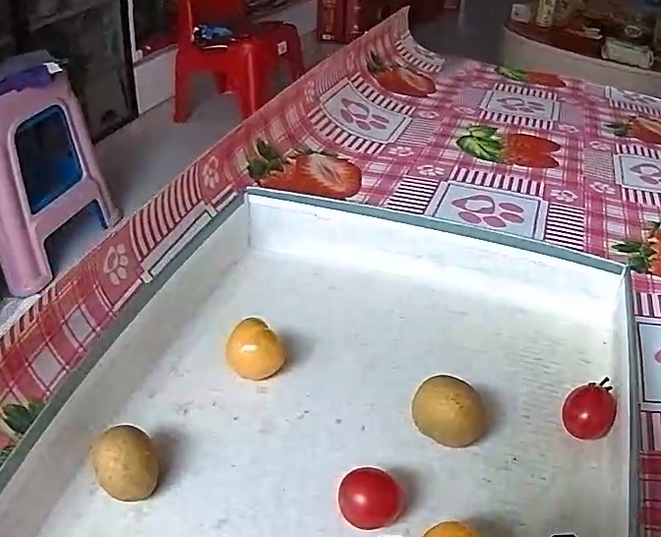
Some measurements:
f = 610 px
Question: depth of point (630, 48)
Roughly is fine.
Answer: Around 63 inches

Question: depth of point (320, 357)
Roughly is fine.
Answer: Around 11 inches

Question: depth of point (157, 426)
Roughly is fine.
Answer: Around 9 inches

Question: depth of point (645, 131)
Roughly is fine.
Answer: Around 21 inches

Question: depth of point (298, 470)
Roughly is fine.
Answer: Around 9 inches

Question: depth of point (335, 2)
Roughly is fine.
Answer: Around 120 inches

